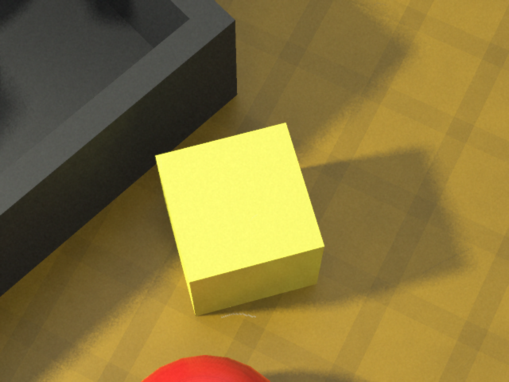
### So how much further back is point column 15, row 38 than the block at pixel column 241, row 218, then?
By about 9.0 cm.

### what is distance of point column 66, row 95 to the camera
It's roughly 54.8 cm from the lens.

### Say how far the block at pixel column 241, row 218 is from point column 234, row 209.
Roughly 0.5 cm.

### please estimate depth for point column 110, row 1
56.1 cm or so.

### Give me the range from the camera to point column 474, row 62.
Close to 55.9 cm.

### Taking 70 cm as the threshold, is point column 194, row 85 beyond it from the camera? Reply YES or NO.
NO.

### the depth at point column 437, row 352?
It's about 50.8 cm away.

